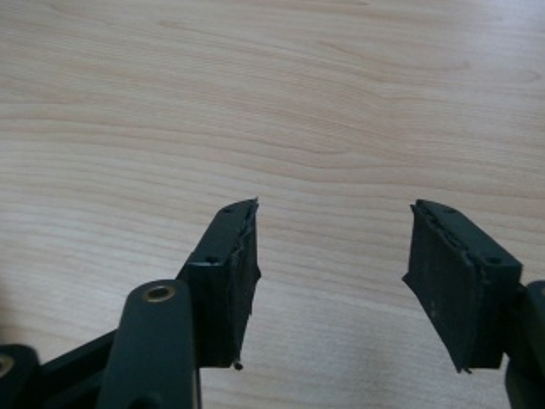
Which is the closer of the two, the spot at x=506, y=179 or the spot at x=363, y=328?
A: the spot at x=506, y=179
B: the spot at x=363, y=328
B
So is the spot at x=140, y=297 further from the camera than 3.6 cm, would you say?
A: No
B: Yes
B
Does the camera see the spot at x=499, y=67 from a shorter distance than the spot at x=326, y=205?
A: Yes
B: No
B
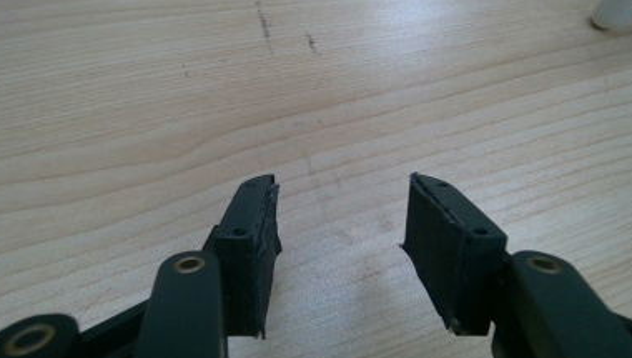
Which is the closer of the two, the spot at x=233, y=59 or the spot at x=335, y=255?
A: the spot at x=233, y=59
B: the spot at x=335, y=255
B
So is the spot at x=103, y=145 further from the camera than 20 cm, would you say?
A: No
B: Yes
A
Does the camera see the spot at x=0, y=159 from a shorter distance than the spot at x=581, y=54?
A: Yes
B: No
A
